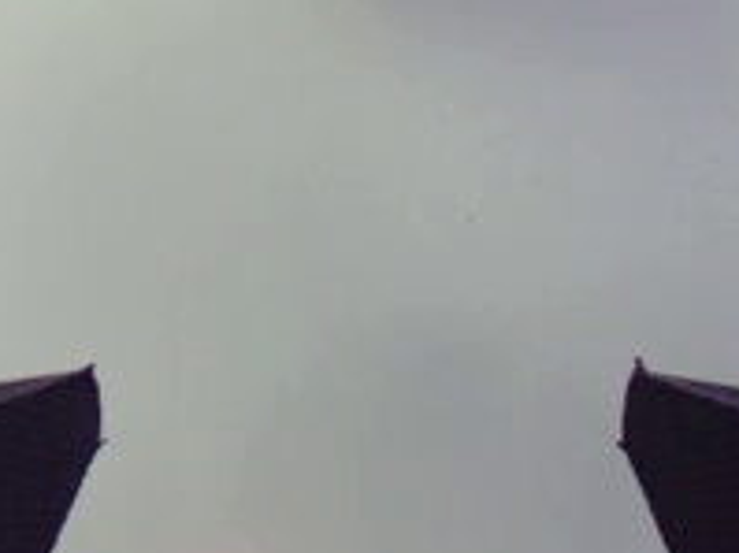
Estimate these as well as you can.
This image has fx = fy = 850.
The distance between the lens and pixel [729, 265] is 16.8 cm.
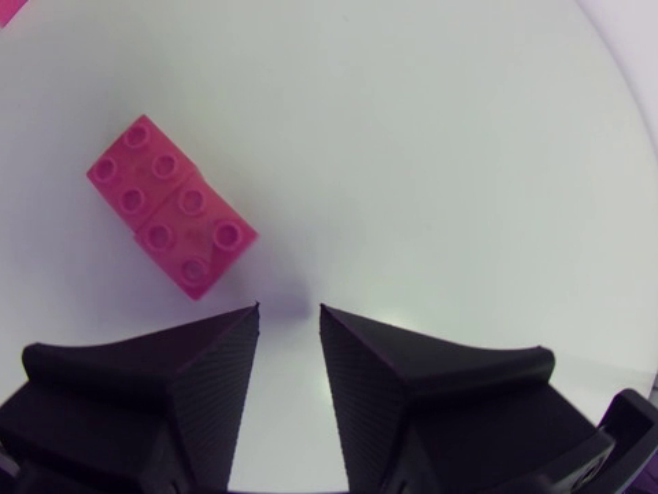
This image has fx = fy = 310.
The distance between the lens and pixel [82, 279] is 9.9 cm.
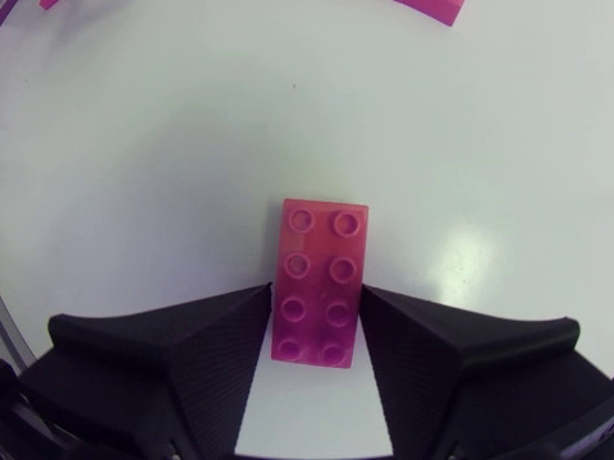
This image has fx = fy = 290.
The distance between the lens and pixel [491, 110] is 11.7 cm.
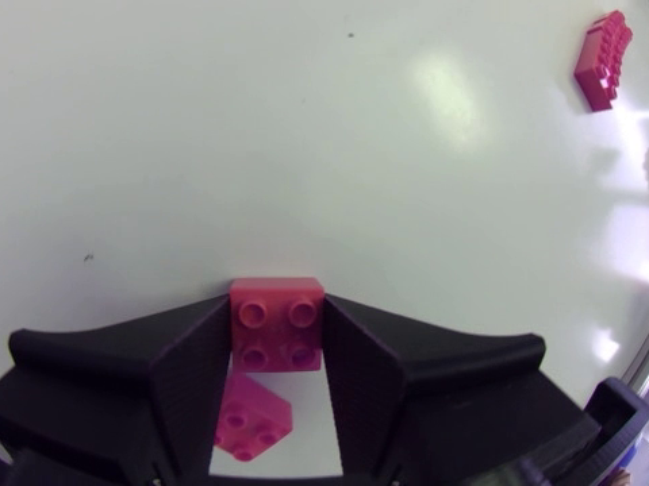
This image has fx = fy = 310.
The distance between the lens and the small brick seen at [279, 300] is 9.4 cm.
